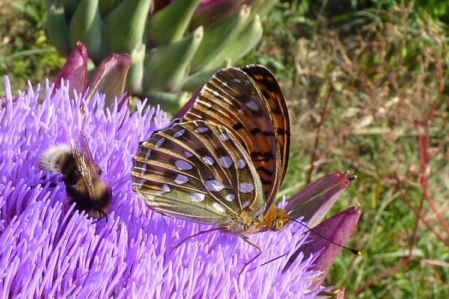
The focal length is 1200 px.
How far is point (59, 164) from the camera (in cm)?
22.4
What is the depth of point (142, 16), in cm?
31.2
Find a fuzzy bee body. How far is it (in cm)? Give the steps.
Position in the image: (78, 176)
Endpoints: (56, 144), (105, 215)
Apparent span = sqrt((105 - 56)**2 + (215 - 144)**2) = 86 px
Physical span ~ 1.6 cm
Depth = focal length * physical span / apparent span = 1200 * 1.6 / 86 = 22.3 cm
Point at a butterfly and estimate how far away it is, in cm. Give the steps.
Position in the image: (221, 155)
Endpoints: (177, 218), (275, 78)
Apparent span = sqrt((275 - 177)**2 + (218 - 78)**2) = 171 px
Physical span ~ 3.4 cm
Depth = focal length * physical span / apparent span = 1200 * 3.4 / 171 = 23.9 cm
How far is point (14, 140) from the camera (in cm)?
23.4
